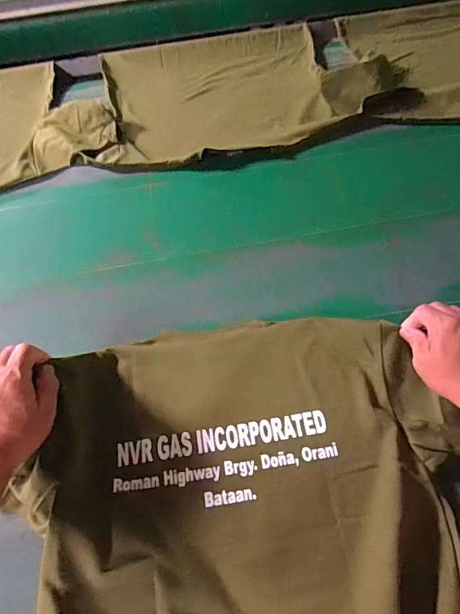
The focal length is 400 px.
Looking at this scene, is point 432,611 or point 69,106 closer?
point 432,611

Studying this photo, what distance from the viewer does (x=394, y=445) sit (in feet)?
1.591

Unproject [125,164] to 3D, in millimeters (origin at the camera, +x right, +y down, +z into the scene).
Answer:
(-205, -279, 792)

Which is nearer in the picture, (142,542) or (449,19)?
(142,542)

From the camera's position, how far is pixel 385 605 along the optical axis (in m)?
0.406

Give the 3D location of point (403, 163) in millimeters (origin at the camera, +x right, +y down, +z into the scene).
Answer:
(315, -260, 730)

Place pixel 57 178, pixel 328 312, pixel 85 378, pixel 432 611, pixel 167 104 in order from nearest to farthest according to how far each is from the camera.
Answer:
pixel 432 611 → pixel 85 378 → pixel 328 312 → pixel 57 178 → pixel 167 104

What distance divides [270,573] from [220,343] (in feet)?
0.912

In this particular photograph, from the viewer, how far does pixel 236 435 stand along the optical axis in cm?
51.4

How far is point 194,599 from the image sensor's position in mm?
434

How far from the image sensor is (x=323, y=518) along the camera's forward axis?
0.463 m

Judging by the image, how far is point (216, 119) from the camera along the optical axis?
865 millimetres

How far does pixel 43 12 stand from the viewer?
1225 mm

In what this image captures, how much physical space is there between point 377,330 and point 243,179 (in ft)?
1.232

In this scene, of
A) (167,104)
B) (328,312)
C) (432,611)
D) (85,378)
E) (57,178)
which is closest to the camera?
(432,611)

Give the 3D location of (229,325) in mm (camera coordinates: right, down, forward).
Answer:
(-1, 29, 615)

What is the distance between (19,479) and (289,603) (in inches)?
13.39

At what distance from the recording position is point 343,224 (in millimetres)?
676

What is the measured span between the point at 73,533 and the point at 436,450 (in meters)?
0.437

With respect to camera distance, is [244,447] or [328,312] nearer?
[244,447]

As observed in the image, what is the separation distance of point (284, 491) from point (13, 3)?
1575mm

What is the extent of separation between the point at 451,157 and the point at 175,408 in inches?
26.02

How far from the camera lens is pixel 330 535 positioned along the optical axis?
45.4 centimetres
